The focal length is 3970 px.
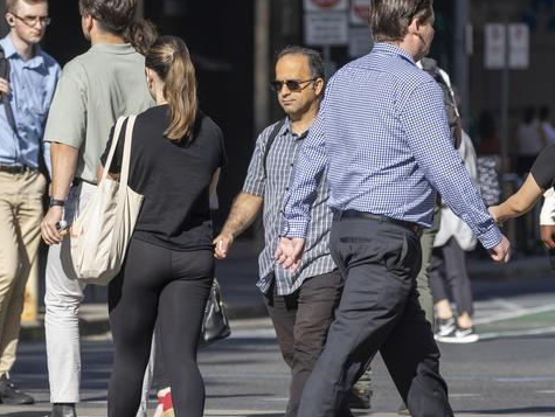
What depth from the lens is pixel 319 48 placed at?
56.8 meters

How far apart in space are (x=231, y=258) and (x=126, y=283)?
1253 inches

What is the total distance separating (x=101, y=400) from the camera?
70.1ft

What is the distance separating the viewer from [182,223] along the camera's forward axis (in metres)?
14.6

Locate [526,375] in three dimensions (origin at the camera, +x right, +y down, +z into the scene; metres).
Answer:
(1.54, 1.03, 24.51)

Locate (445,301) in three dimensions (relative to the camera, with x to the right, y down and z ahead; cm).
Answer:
(123, 68, 2908)

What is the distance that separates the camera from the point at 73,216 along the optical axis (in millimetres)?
16713

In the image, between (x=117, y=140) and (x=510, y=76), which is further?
(x=510, y=76)

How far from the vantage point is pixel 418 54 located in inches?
558

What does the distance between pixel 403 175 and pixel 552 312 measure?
70.3 feet

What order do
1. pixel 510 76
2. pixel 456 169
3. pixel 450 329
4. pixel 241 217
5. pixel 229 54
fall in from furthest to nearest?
pixel 510 76 → pixel 229 54 → pixel 450 329 → pixel 241 217 → pixel 456 169

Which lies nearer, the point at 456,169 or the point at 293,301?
the point at 456,169

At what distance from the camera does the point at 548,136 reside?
181 ft

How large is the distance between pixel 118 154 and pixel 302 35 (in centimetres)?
3843

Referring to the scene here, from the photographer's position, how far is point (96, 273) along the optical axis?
1455cm

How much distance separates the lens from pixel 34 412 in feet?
64.4

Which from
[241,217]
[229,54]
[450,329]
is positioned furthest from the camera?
[229,54]

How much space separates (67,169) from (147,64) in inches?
62.5

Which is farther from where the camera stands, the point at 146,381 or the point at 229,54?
the point at 229,54

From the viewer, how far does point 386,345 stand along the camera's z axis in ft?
46.1

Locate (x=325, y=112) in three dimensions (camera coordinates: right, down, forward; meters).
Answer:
(0.17, -0.34, 14.23)

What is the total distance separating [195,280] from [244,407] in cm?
625

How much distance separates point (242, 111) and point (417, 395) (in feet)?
119
